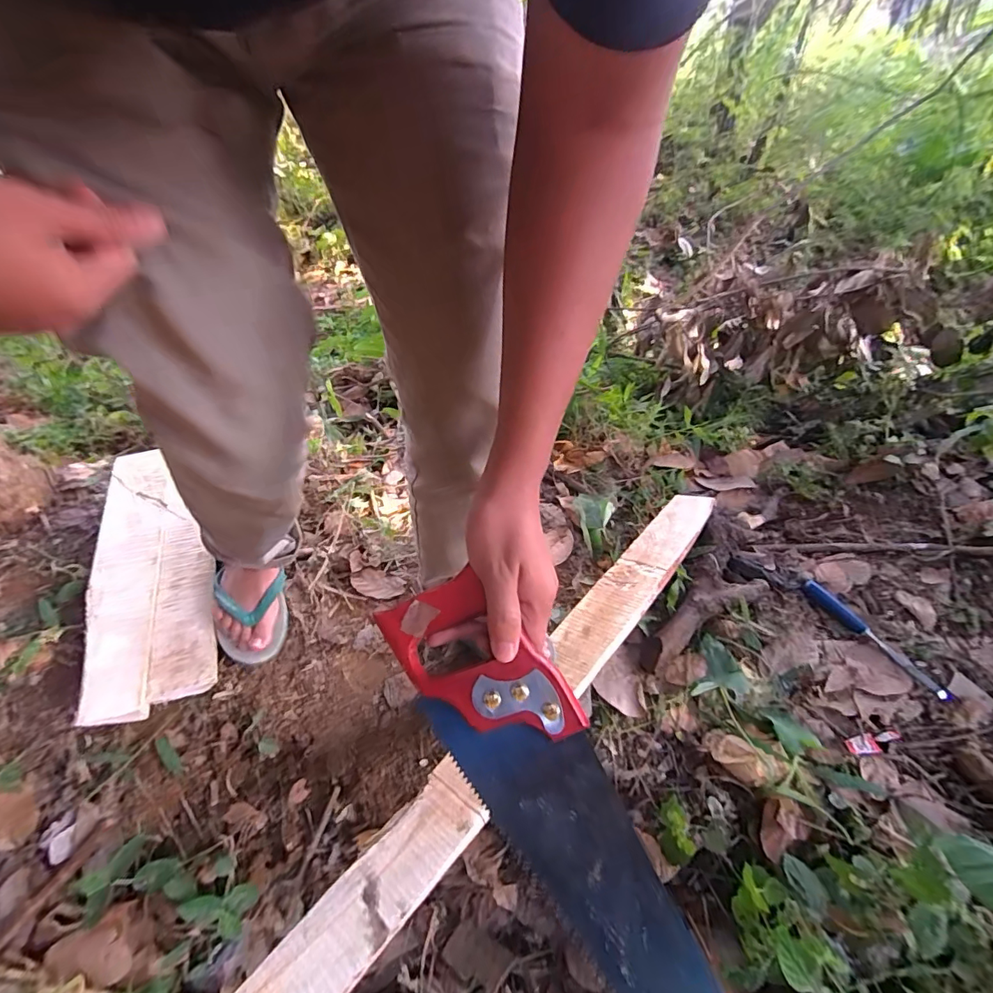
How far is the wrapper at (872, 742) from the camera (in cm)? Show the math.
Endpoints: (844, 745), (901, 738)
Actual span ≈ 8.0 cm
Apparent span = √((901 − 844)² + (745 − 738)²) = 57 px
Focal length ≈ 490 px
Distance = focal length × actual span ÷ apparent span = 490 × 8.0 ÷ 57 = 68.8 cm
